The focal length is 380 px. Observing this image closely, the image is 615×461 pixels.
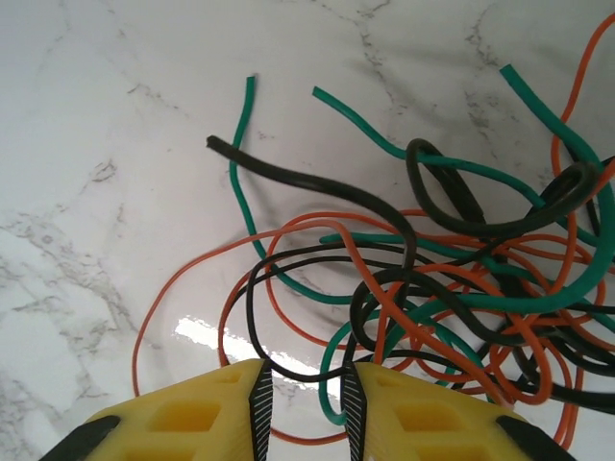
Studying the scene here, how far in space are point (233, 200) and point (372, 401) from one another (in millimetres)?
96

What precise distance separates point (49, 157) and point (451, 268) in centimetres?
17.1

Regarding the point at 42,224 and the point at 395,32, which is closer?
the point at 395,32

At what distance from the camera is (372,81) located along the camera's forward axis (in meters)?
0.130

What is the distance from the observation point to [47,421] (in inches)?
7.15

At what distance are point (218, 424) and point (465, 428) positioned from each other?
1.63 inches

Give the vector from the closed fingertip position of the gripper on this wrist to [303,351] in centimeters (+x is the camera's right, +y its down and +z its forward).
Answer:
(-0.2, 1.0, 5.3)

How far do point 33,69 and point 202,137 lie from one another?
87 millimetres

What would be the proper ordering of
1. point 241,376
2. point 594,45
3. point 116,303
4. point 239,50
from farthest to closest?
point 116,303, point 239,50, point 594,45, point 241,376

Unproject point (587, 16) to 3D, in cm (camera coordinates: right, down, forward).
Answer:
(8.4, -6.5, 11.3)

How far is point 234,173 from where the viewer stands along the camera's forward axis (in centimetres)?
14.4

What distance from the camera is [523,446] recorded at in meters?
0.056

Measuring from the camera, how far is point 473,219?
12.2 cm

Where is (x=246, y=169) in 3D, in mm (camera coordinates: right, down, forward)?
(-24, -25, 146)

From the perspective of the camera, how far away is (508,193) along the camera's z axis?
0.404 ft

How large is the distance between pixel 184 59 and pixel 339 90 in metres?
0.063

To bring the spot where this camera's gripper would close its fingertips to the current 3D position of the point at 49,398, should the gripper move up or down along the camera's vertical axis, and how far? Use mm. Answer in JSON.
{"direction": "down", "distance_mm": 43}

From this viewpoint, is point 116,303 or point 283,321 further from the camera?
point 116,303

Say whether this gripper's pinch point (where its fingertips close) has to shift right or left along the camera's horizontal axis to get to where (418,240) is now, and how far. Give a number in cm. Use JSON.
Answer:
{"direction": "right", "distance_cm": 3.6}

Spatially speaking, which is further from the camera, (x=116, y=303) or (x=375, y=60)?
(x=116, y=303)

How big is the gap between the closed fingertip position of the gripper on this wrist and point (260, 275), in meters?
0.059

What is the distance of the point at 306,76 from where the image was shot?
0.444 feet

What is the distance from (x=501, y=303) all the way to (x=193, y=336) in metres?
0.119

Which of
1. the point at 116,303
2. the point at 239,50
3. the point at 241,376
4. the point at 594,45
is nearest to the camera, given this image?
the point at 241,376

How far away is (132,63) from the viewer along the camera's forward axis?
0.151 meters

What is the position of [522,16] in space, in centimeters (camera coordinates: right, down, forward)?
(6.7, -6.8, 11.7)

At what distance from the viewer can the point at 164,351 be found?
16.1cm
